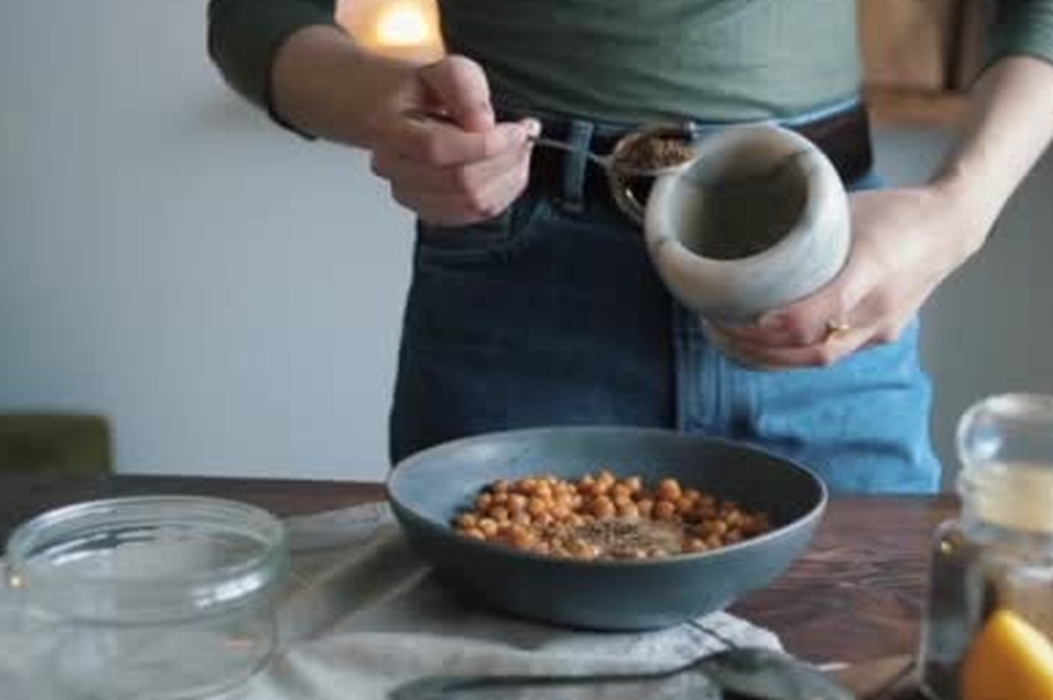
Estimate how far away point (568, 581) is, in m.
0.82
